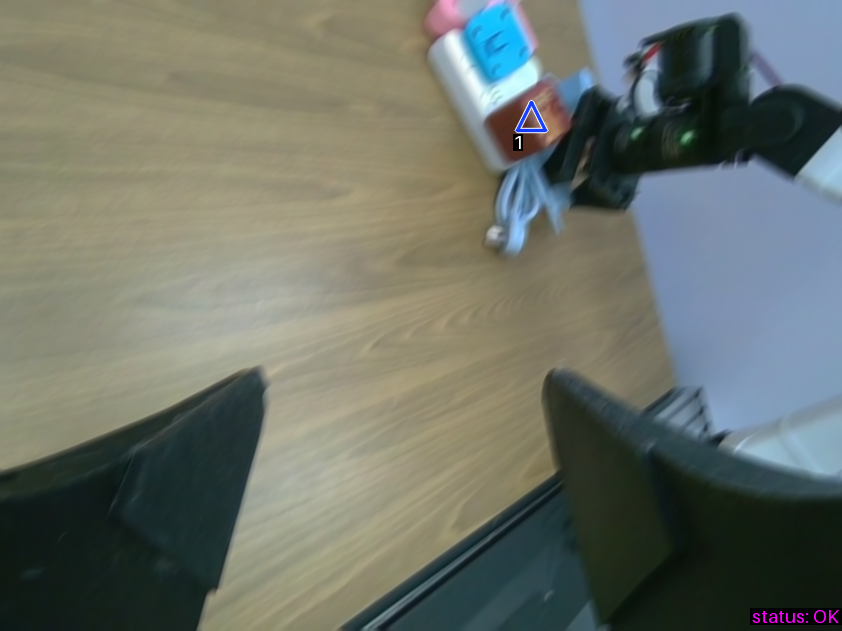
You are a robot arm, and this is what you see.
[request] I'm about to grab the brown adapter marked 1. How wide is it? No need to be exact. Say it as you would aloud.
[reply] Three inches
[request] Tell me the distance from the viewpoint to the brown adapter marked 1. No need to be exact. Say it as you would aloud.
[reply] Nineteen inches
